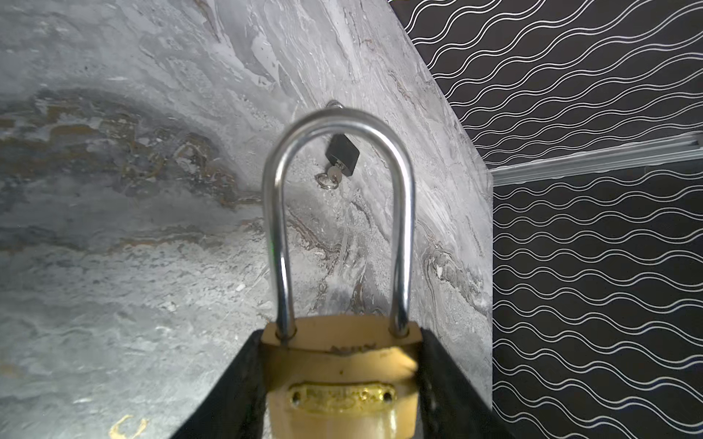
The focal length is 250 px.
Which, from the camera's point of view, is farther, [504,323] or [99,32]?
[504,323]

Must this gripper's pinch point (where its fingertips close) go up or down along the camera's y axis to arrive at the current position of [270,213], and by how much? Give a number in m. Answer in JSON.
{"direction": "up", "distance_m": 0.048}

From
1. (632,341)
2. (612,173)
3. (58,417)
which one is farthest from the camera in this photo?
(612,173)

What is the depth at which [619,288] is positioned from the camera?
0.49m

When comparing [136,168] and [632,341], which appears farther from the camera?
[632,341]

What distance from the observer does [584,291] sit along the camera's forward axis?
1.706 feet

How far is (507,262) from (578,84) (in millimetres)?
394

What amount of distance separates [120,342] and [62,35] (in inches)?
5.70

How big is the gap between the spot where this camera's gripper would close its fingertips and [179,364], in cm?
11.1

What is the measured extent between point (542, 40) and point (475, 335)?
0.50 m

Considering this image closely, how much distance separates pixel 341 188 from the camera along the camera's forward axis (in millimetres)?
250

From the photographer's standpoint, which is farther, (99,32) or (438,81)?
(438,81)

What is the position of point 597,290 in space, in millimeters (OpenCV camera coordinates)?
(521, 166, 508)

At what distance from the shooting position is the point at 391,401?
7.5 centimetres

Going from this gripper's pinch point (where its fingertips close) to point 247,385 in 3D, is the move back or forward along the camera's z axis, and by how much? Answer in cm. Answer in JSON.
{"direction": "back", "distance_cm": 3.1}

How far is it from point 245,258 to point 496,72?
1.739ft

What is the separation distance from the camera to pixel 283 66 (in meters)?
0.21

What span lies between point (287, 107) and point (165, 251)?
0.444 ft

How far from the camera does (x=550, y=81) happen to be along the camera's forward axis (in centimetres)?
45.7

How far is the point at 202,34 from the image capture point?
0.17 meters

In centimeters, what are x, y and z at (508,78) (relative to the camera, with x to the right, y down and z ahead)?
(31.0, -22.5, 46.7)

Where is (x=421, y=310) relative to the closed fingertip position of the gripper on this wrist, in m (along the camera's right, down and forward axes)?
(0.106, 0.086, 0.248)

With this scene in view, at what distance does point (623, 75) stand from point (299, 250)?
0.61 metres

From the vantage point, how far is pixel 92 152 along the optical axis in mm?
123

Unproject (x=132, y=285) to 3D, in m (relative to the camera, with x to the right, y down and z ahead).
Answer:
(-0.112, 0.040, 0.130)

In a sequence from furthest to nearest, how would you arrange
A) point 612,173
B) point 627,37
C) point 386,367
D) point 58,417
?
point 612,173
point 627,37
point 58,417
point 386,367

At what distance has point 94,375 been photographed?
0.12m
